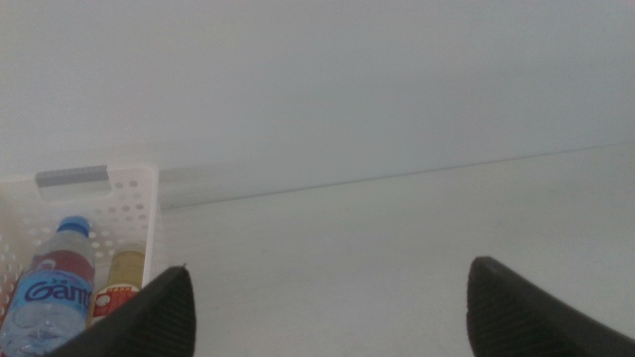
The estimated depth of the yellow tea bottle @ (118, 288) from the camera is 47.0 centimeters.
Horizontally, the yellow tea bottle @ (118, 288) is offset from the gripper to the left.
